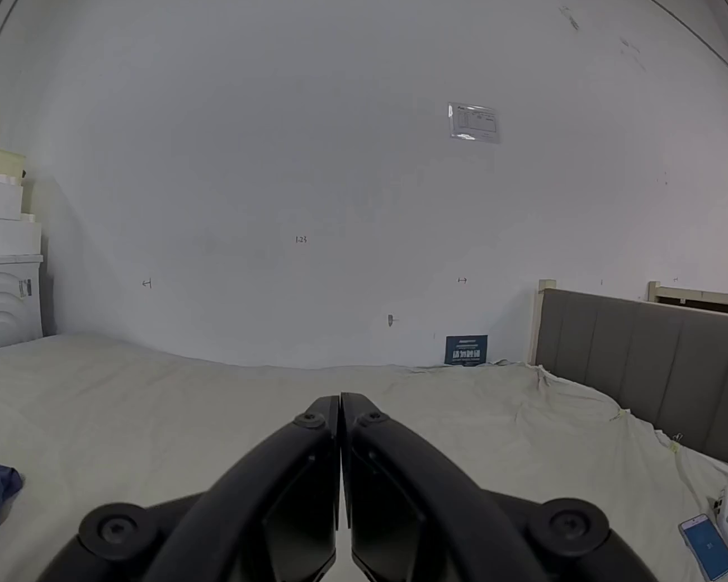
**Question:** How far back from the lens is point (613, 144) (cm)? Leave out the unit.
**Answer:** 116

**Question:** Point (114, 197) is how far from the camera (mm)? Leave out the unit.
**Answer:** 1051

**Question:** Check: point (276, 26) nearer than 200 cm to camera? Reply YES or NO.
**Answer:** YES

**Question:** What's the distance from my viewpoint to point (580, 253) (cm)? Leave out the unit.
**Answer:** 121

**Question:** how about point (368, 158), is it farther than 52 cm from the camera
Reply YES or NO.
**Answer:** YES

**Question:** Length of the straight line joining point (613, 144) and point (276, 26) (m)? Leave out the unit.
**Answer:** 1.71

